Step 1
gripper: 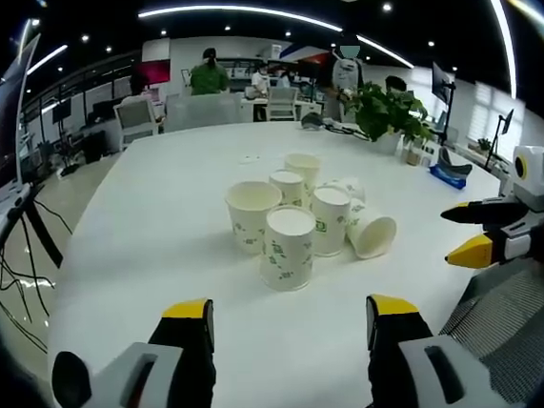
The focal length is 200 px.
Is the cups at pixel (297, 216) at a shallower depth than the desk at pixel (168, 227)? Yes.
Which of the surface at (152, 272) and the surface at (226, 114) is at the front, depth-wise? surface at (152, 272)
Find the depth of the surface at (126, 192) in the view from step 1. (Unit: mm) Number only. 418
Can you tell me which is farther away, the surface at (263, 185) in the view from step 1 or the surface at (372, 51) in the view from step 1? surface at (372, 51) in the view from step 1
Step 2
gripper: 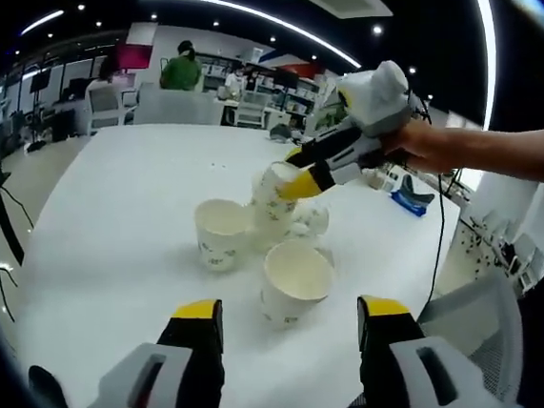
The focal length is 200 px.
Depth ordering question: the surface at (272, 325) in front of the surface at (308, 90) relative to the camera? Yes.
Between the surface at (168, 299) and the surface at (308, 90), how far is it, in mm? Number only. 5712
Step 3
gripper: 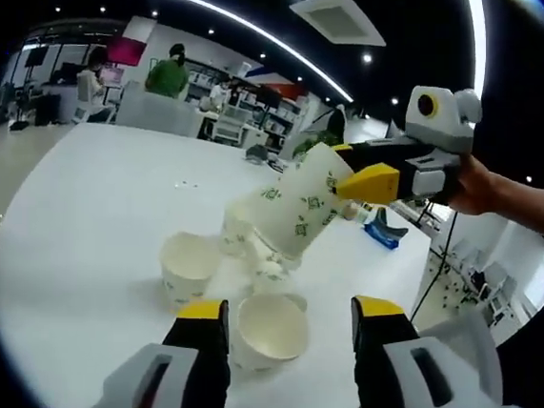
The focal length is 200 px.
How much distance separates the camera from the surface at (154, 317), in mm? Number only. 192
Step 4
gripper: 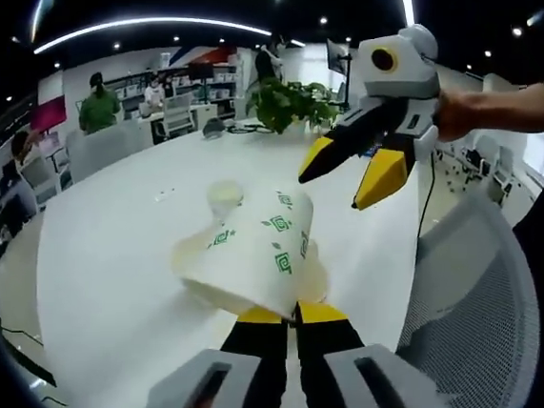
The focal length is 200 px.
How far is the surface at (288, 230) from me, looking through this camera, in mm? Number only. 116
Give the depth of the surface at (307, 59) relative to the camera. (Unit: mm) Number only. 4337
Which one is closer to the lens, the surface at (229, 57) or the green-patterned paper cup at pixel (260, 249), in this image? green-patterned paper cup at pixel (260, 249)
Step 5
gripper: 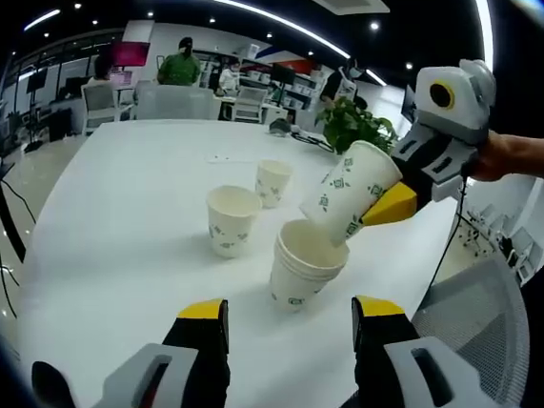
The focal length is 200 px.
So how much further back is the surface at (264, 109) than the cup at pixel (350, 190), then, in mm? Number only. 3021
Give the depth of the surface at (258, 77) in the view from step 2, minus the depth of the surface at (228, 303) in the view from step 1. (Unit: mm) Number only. 4133
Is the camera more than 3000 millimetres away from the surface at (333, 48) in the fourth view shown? No.
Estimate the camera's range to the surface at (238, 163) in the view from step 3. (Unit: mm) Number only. 938
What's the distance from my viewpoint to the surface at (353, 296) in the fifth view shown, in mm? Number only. 263
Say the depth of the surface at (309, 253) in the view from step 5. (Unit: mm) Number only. 218
